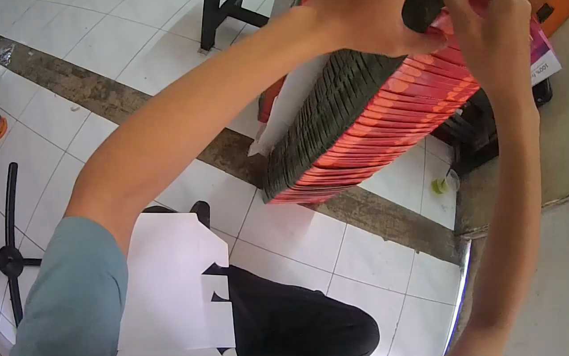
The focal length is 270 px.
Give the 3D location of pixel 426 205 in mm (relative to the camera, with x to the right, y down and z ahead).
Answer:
(546, 111, 941)

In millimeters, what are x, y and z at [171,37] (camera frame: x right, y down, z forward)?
(-426, -529, 871)

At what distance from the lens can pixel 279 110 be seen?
1.551 ft

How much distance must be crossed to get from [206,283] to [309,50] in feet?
1.482

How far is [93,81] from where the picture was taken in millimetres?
710

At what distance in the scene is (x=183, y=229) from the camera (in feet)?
1.610

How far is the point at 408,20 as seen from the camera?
0.189 metres

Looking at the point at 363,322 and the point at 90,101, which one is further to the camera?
the point at 90,101

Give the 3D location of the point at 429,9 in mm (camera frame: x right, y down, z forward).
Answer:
(131, -145, 181)

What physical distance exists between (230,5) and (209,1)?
20.4cm

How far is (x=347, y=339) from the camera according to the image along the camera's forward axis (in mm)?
504

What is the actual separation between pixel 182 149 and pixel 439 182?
1.007 metres

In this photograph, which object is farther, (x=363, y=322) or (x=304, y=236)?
(x=304, y=236)

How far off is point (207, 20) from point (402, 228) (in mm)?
964

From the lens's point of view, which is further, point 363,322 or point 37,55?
point 37,55

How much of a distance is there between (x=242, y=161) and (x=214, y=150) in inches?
3.39

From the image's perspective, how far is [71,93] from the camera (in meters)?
0.671

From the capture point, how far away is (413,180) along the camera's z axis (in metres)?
0.955

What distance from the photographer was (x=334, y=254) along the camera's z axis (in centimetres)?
78.1

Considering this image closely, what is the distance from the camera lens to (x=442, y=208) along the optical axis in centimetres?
97.2

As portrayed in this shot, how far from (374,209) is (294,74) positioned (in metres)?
0.613
